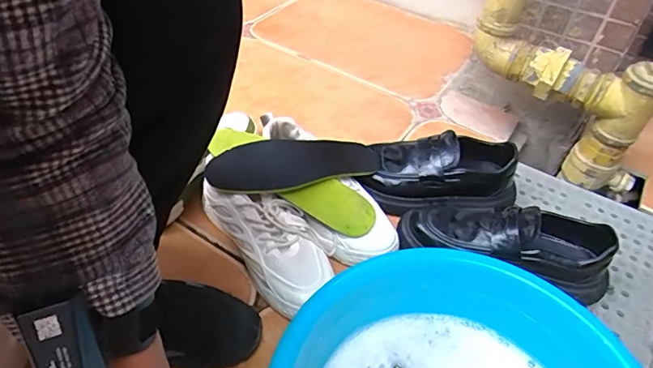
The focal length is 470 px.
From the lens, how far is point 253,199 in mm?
630

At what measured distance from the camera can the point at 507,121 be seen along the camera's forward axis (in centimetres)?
102.8

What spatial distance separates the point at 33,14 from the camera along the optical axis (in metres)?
0.206

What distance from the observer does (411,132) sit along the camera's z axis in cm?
99.2

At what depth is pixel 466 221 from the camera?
0.669 meters

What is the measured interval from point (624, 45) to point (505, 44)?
0.651ft

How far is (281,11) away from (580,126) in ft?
3.080

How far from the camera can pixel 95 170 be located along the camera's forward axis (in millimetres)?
272

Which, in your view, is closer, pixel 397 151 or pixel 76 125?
pixel 76 125

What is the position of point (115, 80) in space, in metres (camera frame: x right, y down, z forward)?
(-0.129, -0.063, 0.284)

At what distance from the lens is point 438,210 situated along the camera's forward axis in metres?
0.696

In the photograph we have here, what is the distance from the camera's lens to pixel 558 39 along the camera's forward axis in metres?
0.910

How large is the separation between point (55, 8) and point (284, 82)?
852 mm

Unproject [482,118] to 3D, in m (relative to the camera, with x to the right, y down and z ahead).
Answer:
(0.342, -0.143, 1.022)

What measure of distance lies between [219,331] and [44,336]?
1.024 feet

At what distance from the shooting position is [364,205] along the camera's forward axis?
66.4 cm

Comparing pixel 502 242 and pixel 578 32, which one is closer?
pixel 502 242

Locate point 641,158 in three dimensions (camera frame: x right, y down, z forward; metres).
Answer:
(0.584, -0.047, 0.865)

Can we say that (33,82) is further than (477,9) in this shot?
No

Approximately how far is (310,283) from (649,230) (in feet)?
1.847

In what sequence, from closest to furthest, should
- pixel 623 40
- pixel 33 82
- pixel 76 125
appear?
pixel 33 82 < pixel 76 125 < pixel 623 40

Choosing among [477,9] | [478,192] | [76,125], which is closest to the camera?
[76,125]

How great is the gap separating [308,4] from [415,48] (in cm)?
38.9
